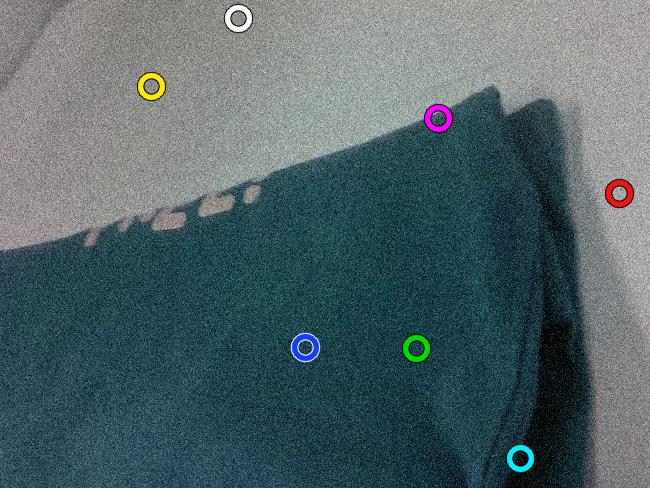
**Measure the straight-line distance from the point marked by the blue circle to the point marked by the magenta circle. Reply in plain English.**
Around 150 millimetres, point to point.

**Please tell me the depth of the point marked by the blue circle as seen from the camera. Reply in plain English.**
It's 310 millimetres away.

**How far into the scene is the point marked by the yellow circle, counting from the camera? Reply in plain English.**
It's roughly 644 millimetres from the lens.

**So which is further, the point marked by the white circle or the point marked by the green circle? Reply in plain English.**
Probably the point marked by the white circle.

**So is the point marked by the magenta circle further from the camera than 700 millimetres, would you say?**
no

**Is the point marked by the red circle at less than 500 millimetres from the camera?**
yes

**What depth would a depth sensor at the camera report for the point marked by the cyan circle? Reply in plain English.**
Its depth is about 225 millimetres.

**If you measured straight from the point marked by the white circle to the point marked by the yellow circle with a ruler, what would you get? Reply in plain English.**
They're about 116 millimetres apart.

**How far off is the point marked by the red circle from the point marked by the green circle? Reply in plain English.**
I get 109 millimetres.

